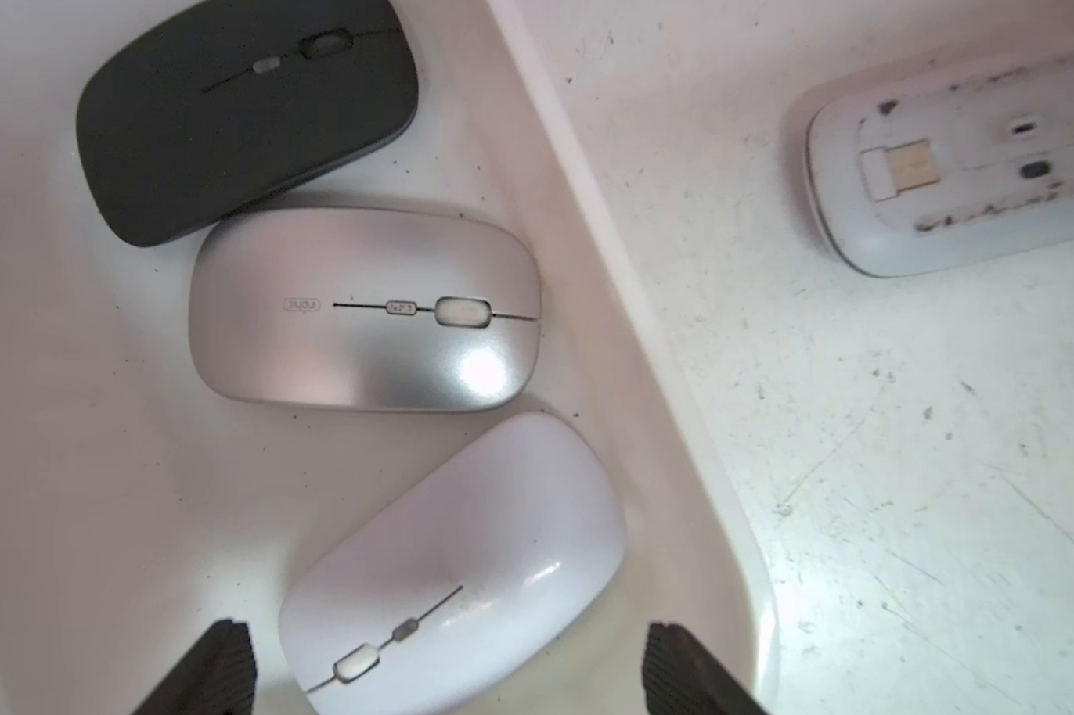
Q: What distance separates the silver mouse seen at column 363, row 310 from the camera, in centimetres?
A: Around 15.3 cm
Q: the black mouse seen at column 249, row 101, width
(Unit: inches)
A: Around 2.3 in
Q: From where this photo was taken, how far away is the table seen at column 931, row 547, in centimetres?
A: Around 17.0 cm
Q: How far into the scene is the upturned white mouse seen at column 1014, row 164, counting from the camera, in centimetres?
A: Around 14.9 cm
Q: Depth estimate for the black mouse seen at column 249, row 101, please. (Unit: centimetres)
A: Around 15.8 cm
